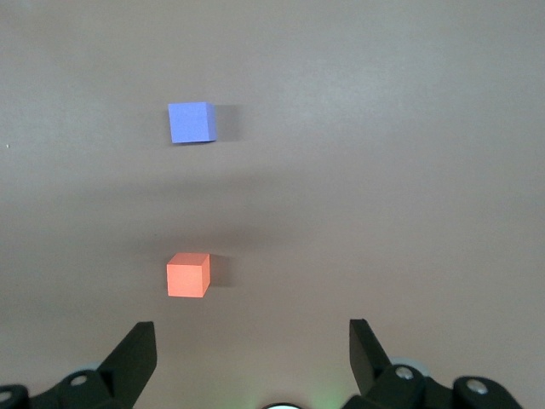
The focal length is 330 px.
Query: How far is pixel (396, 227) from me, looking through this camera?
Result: 0.597 metres
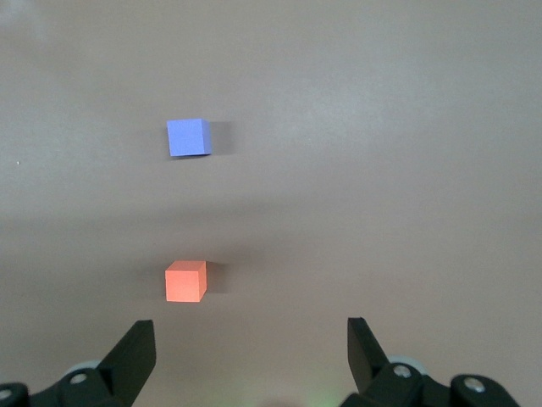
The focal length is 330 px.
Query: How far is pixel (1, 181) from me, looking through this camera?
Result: 0.638 metres
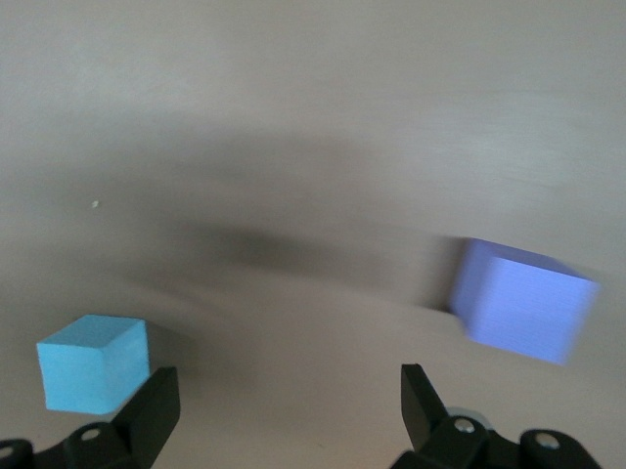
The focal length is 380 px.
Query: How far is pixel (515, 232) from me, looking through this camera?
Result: 0.287 metres
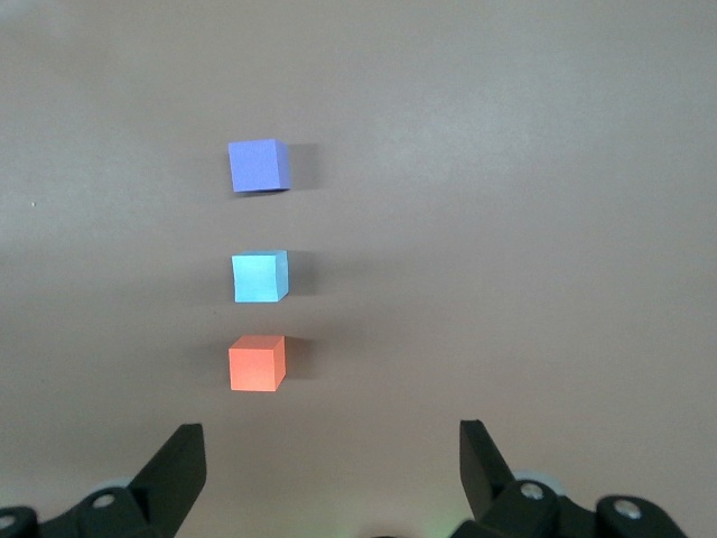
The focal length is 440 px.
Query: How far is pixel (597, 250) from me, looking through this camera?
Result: 0.580 metres
